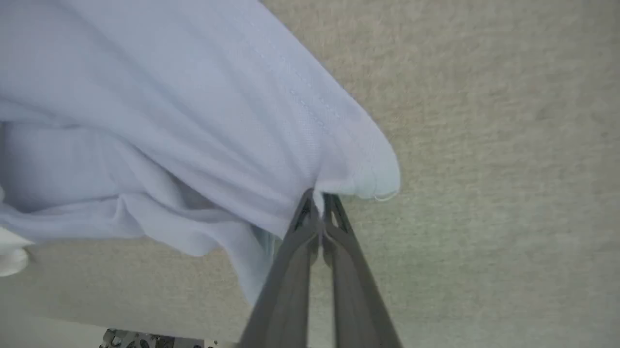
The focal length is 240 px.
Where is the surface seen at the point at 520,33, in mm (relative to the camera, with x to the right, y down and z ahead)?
(80, -53, 86)

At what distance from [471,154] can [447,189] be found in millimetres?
17

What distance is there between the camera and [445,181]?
103 millimetres

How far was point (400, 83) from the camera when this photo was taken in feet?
0.32

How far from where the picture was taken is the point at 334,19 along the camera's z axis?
0.320ft

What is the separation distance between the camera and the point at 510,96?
0.300ft

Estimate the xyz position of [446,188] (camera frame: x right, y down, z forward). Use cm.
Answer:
(6.0, 0.7, 10.3)

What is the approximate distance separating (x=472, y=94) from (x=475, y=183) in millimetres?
37

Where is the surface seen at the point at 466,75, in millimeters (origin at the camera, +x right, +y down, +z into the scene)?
(62, -39, 93)

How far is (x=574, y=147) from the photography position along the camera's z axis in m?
0.09

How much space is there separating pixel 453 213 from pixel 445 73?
59 mm

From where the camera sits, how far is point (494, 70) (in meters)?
0.09

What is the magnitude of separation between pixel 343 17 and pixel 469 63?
5.3cm

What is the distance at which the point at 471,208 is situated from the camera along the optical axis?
10.2 cm

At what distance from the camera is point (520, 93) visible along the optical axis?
0.297ft

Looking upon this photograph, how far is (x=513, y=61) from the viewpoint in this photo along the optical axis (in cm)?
8.9

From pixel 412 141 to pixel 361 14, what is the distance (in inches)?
2.22

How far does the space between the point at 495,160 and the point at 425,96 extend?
0.04 m
